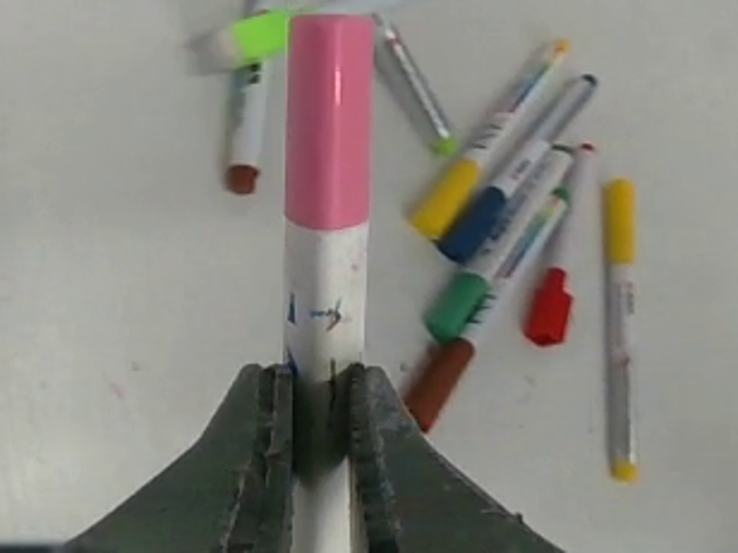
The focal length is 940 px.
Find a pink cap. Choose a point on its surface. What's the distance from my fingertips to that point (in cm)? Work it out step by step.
Where the fingertips would meet: at (325, 389), depth ≈ 14.9 cm
Pink cap: at (331, 44), depth ≈ 13.0 cm
Forward = object depth − fingertip depth = 13.0 − 14.9 = -1.9 cm
Right of the fingertips ≈ 0.1 cm
Down from the fingertips ≈ -5.0 cm
Straight-line distance = √(forward² + right² + down²) = √((-1.9)² + 0.1² + (-5.0)²) = 5.3 cm
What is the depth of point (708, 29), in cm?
54.7
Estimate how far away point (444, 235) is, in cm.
38.0
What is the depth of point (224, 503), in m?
0.089
